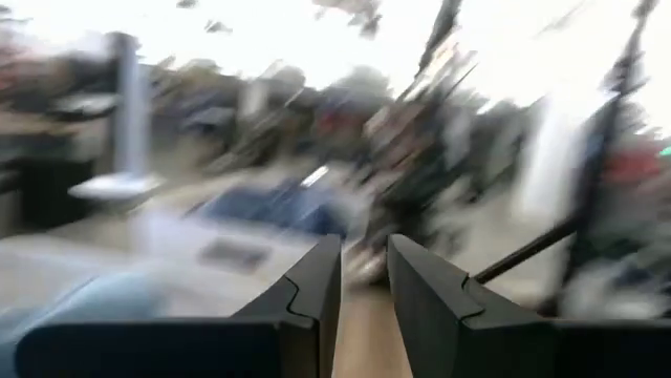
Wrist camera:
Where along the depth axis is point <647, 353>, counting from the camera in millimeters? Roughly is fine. 36 mm
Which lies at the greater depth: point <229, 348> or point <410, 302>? point <410, 302>
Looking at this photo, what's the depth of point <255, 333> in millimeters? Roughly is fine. 34 mm
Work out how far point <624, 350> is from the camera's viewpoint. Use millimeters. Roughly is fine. 35 mm
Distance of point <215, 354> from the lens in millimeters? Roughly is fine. 34 mm
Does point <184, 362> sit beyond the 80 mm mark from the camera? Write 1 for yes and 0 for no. 0
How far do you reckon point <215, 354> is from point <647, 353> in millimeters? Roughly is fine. 45 mm
